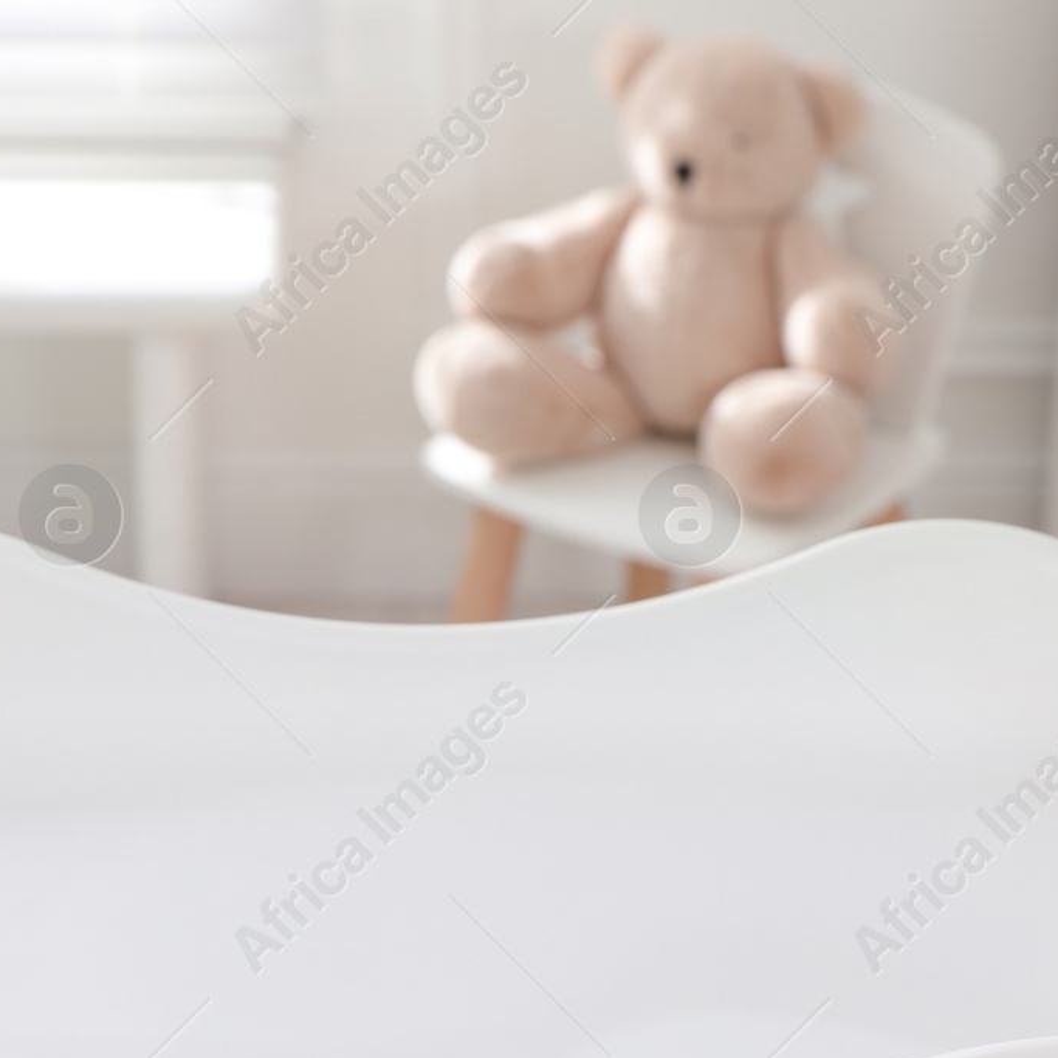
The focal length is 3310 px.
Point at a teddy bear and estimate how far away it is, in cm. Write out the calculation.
Location: (679, 288)
Edges: (536, 462), (848, 79)
Apparent size = √((848 - 536)² + (462 - 79)²) = 494 px
Real size ≈ 26.8 cm
Distance from the camera = focal length · real size / apparent size = 3310 · 26.8 / 494 = 179.6 cm
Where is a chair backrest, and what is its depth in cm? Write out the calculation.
Location: (914, 226)
Edges: (917, 98), (917, 425)
Apparent size = 425 - 98 = 327 px
Real size ≈ 17.8 cm
Distance from the camera = focal length · real size / apparent size = 3310 · 17.8 / 327 = 180.2 cm
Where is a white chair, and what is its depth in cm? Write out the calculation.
Location: (900, 439)
Edges: (454, 618), (999, 172)
Apparent size = √((999 - 454)² + (618 - 172)²) = 704 px
Real size ≈ 38.1 cm
Distance from the camera = focal length · real size / apparent size = 3310 · 38.1 / 704 = 179.1 cm
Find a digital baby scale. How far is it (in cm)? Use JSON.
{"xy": [425, 984], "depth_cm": 100.5}
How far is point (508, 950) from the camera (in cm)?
102.0
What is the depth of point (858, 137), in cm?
181.7
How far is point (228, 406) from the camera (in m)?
2.176
